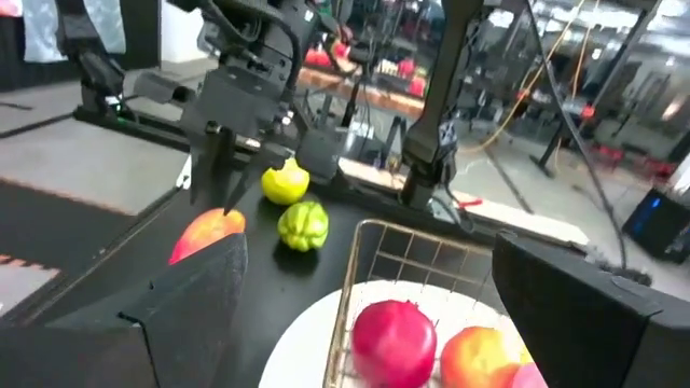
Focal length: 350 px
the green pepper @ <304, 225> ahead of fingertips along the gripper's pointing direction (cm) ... 30
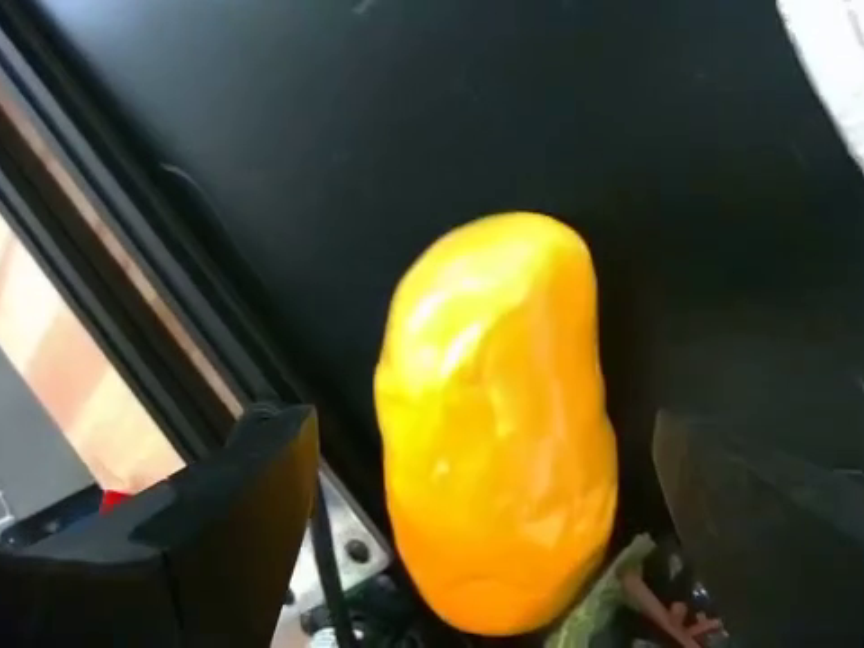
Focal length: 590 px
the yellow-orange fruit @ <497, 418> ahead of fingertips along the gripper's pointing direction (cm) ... 2
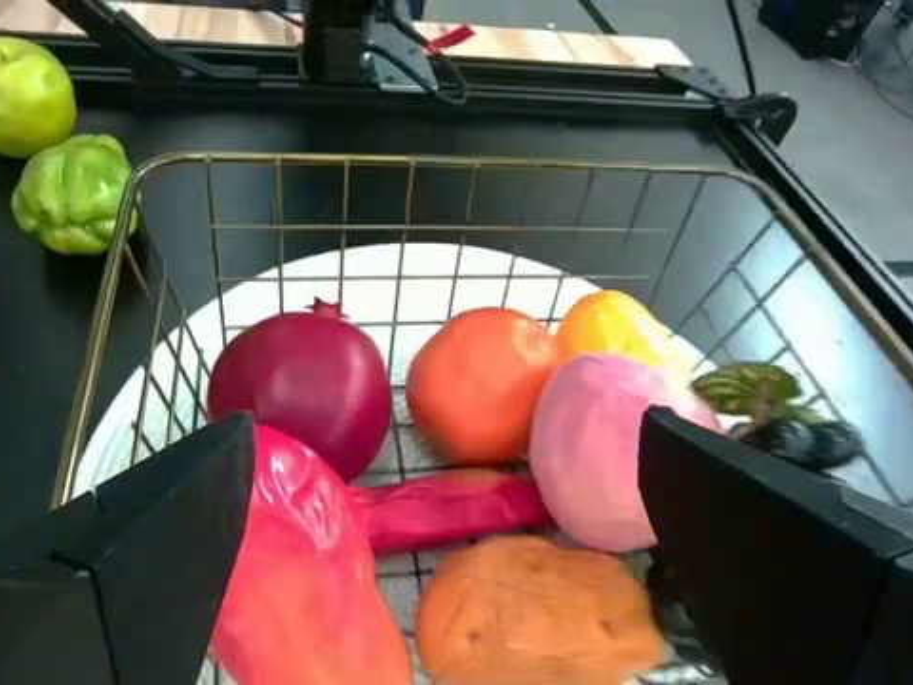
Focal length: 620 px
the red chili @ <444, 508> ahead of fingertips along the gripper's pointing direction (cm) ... 13
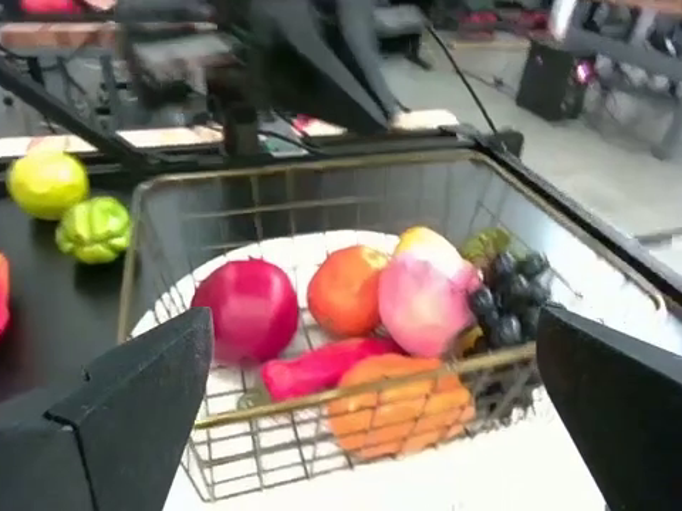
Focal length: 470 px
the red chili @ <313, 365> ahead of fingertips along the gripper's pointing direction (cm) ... 18
